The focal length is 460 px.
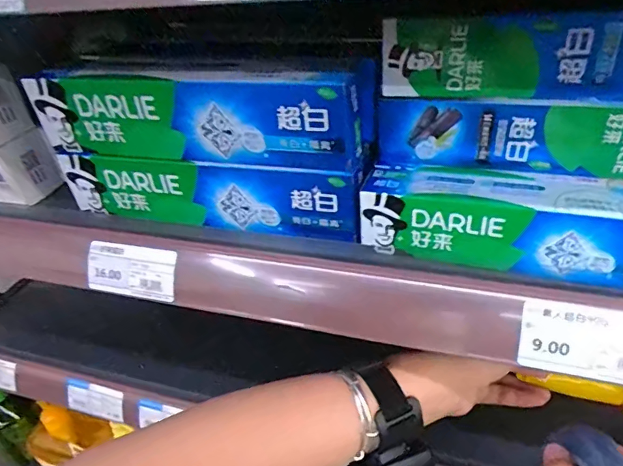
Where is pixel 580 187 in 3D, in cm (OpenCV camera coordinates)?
(15.7, -2.7, 26.8)

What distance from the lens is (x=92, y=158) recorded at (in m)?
0.353

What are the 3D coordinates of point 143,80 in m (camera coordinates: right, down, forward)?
(-0.112, -0.102, 0.306)

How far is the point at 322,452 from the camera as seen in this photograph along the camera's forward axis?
0.295 meters

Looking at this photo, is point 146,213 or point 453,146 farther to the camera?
point 146,213

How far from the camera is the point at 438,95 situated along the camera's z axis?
27.8 cm

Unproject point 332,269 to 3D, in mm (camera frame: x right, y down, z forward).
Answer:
(15, 26, 321)

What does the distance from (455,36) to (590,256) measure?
0.144 meters

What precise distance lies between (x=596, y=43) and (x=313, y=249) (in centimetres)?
20.4

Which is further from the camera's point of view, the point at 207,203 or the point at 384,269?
the point at 207,203

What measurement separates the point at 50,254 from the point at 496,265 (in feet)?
1.170

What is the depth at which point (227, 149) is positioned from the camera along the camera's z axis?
0.311 metres

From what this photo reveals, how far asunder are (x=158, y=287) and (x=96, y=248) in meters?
0.065

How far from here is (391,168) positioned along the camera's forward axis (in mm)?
307

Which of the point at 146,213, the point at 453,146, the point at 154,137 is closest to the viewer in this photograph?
the point at 453,146

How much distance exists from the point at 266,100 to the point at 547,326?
0.685 ft

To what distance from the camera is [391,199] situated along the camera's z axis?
0.286m

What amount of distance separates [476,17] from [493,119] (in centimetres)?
5.7

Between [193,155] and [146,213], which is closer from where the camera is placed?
[193,155]

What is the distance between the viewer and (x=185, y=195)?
343mm

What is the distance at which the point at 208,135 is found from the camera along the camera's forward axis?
30.3cm

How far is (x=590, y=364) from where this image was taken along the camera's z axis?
25.4cm

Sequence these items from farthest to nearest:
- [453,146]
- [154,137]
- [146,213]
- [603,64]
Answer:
1. [146,213]
2. [154,137]
3. [453,146]
4. [603,64]
